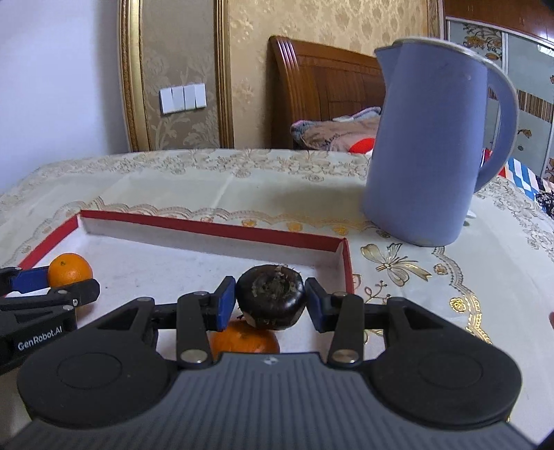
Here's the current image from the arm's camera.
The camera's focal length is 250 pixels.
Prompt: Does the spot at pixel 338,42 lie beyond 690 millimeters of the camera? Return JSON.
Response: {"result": true}

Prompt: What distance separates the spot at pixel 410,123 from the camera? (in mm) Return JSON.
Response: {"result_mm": 229}

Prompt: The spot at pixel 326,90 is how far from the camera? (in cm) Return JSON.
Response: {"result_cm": 113.0}

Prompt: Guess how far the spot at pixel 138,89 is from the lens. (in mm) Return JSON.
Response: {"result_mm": 698}

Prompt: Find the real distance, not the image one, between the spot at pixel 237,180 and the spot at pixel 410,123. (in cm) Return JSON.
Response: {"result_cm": 26.6}

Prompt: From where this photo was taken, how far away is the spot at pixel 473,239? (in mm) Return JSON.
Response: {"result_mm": 264}

